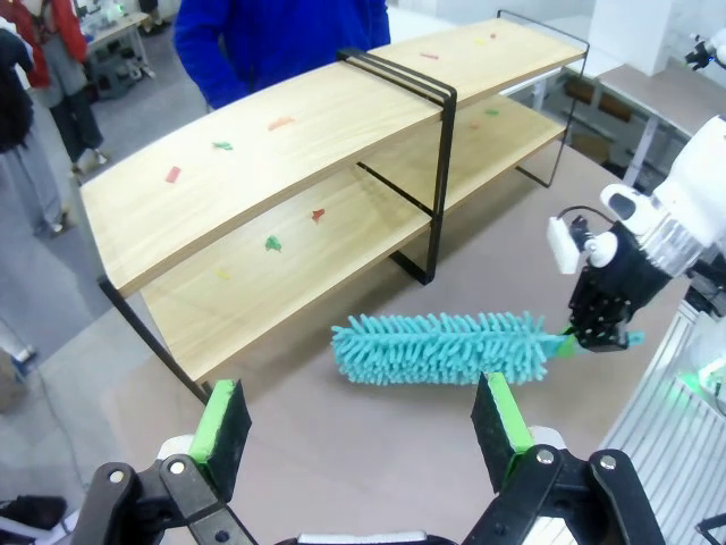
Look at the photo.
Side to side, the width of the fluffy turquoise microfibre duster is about 0.086 m.
